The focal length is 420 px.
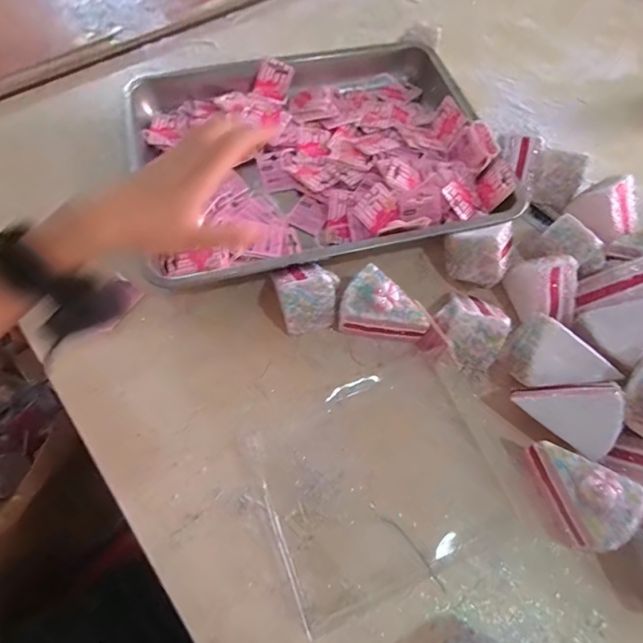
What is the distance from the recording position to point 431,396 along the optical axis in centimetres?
41.9

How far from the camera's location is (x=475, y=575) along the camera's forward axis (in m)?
0.36

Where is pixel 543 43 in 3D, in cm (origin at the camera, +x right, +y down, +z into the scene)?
(37.7, -47.2, 71.2)

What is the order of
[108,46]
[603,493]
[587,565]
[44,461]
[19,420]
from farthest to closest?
[19,420] → [108,46] → [44,461] → [587,565] → [603,493]

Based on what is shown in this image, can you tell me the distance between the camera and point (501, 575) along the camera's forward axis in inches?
13.99

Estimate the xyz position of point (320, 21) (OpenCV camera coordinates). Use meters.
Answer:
(-0.002, -0.525, 0.734)

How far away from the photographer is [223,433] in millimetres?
400

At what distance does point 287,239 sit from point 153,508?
310mm

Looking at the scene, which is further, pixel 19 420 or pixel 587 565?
pixel 19 420

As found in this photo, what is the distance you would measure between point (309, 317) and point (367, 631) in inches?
10.66

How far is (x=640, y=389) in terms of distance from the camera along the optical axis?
14.17 inches

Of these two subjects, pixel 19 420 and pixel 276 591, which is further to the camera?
pixel 19 420

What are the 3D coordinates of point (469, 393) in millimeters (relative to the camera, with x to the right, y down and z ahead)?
(150, 74, 426)

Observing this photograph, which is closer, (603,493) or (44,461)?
(603,493)

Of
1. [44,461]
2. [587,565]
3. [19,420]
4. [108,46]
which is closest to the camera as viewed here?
[587,565]

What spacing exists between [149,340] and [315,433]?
19.7cm

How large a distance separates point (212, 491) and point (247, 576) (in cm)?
7.5

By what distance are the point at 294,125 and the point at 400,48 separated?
21.1 cm

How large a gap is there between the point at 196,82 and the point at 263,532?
56.5cm

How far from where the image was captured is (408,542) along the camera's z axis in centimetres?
36.7

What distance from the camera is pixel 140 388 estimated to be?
0.41 meters

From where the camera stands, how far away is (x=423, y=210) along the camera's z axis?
480mm

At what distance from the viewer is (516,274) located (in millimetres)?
451
